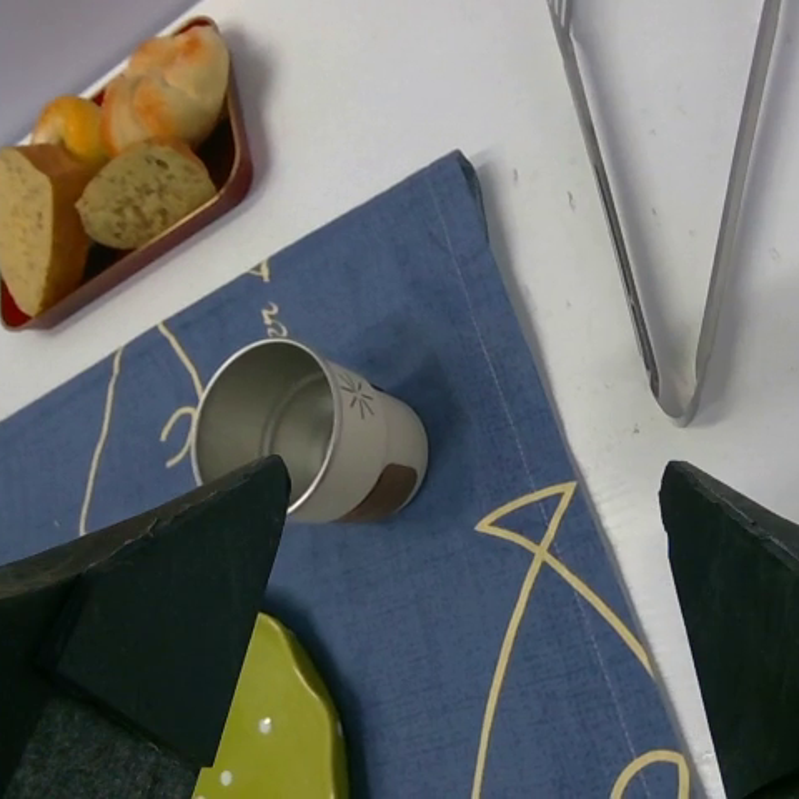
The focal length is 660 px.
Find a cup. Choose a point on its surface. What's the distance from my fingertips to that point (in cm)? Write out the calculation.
Where the fingertips would meet: at (471, 477), depth: about 14.9 cm
Cup: at (353, 448), depth: about 26.4 cm
Forward = object depth - fingertip depth = 26.4 - 14.9 = 11.5 cm
Right of the fingertips: about -5.1 cm
Down from the fingertips: about 0.3 cm
Straight-line distance = sqrt(forward^2 + right^2 + down^2) = sqrt(11.5^2 + (-5.1)^2 + 0.3^2) = 12.6 cm
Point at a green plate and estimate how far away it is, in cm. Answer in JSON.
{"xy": [283, 741], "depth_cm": 31.5}
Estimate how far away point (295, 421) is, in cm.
31.9
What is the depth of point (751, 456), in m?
0.27
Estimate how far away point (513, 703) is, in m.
0.28
